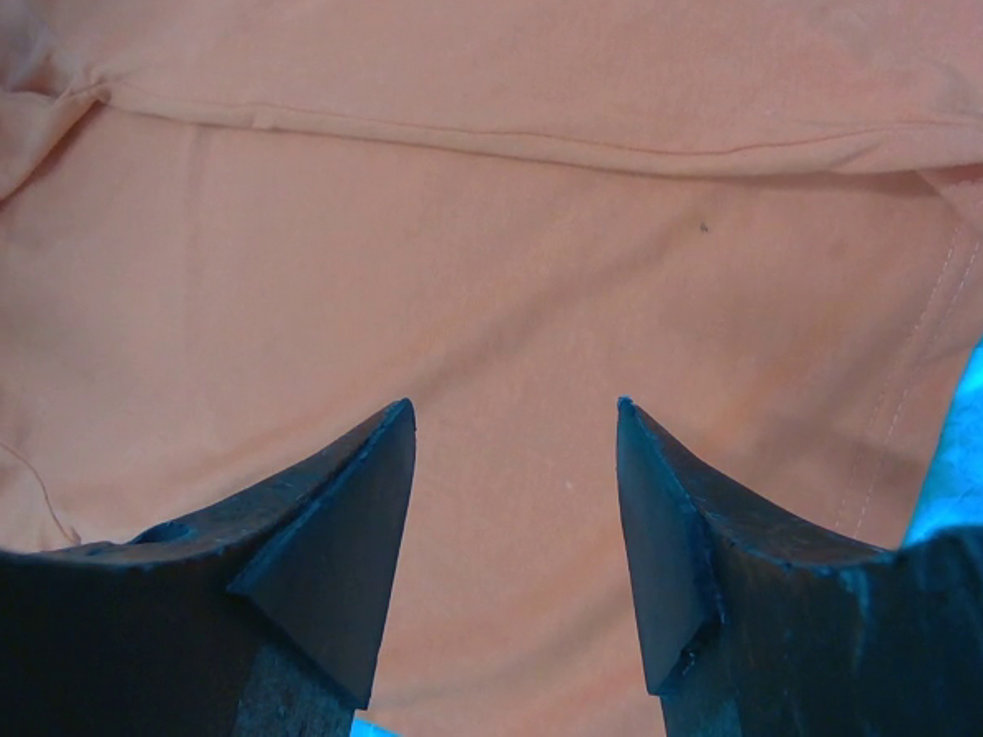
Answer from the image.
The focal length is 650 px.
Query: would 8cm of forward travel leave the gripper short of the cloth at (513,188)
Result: Yes.
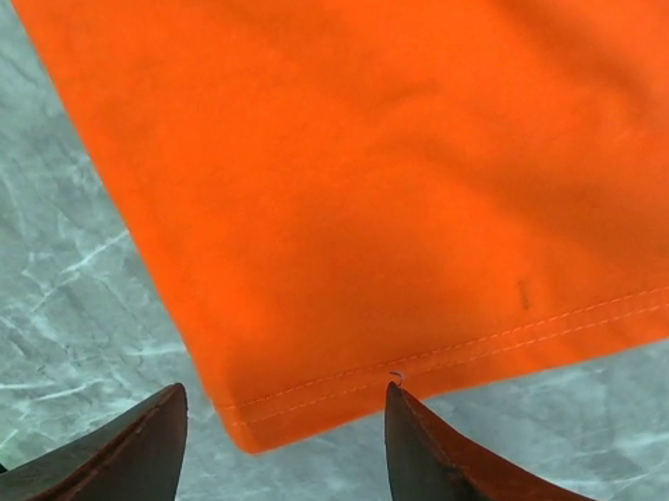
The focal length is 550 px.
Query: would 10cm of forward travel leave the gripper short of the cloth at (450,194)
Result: No.
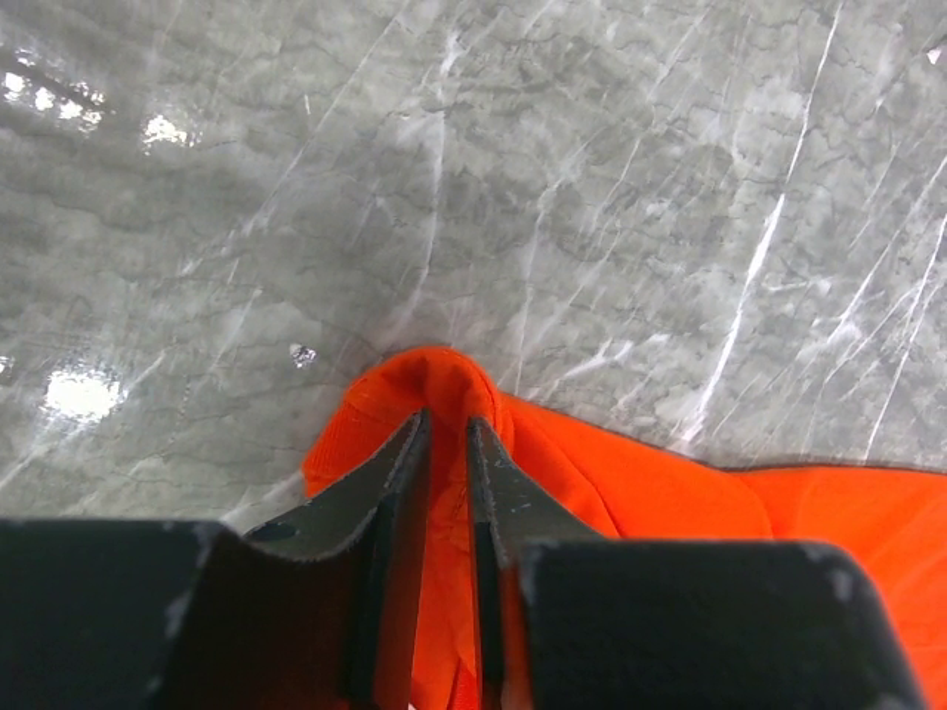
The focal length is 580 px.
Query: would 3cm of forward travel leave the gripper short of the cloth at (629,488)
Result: No.
